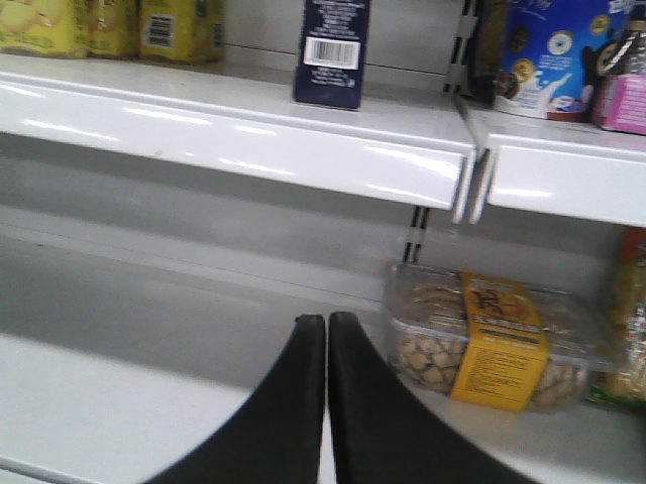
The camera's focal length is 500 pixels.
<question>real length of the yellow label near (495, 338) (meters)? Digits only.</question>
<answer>0.145</answer>
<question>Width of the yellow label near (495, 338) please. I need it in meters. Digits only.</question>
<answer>0.074</answer>
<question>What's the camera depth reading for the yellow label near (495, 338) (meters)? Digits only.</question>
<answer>0.467</answer>
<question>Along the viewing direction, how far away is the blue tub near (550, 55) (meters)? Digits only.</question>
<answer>0.337</answer>
